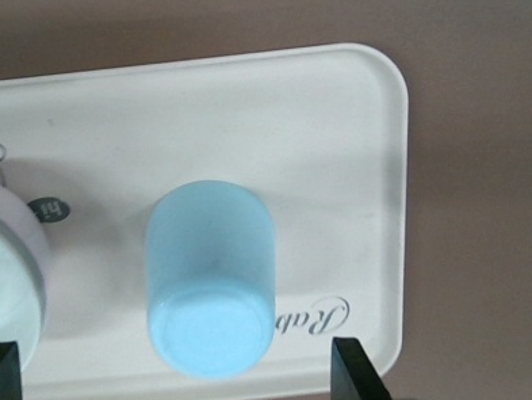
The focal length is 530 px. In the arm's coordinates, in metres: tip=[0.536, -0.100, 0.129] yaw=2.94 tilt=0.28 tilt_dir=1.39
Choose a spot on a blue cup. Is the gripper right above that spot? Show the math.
Blue cup: pixel (211, 256)
Spot straight below the gripper: (190, 175)
Error right in the image ≈ 0.011 m
Error up in the image ≈ -0.009 m
Image right, in the arm's axes = (cos(yaw), sin(yaw)) = (cos(2.94), sin(2.94)) = (-0.980, 0.200)
Image up, in the arm's axes = (-sin(yaw), cos(yaw)) = (-0.200, -0.980)
Move = error right × image right + error up × image up = 0.011 × (-0.980, 0.200) + (-0.009) × (-0.200, -0.980) = (-0.009, 0.011) m
New position = tip + move = (0.536, -0.100) + (-0.009, 0.011) = (0.527, -0.089) m
Length of the move = √((-0.009)² + 0.011²) = 0.014 m
Lined up (within 0.02 m)? 0.014 < 0.02, so yes
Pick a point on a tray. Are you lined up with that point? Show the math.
Tray: pixel (302, 125)
Spot straight below the gripper: (190, 175)
Error right in the image ≈ 0.062 m
Error up in the image ≈ 0.027 m
Image right, in the arm's axes = (cos(yaw), sin(yaw)) = (cos(2.94), sin(2.94)) = (-0.980, 0.200)
Image up, in the arm's axes = (-sin(yaw), cos(yaw)) = (-0.200, -0.980)
Move = error right × image right + error up × image up = 0.062 × (-0.980, 0.200) + 0.027 × (-0.200, -0.980) = (-0.066, -0.014) m
New position = tip + move = (0.536, -0.100) + (-0.066, -0.014) = (0.470, -0.114) m
Length of the move = √((-0.066)² + (-0.014)²) = 0.067 m
Lined up (within 0.02 m)? 0.067 ≥ 0.02, so no
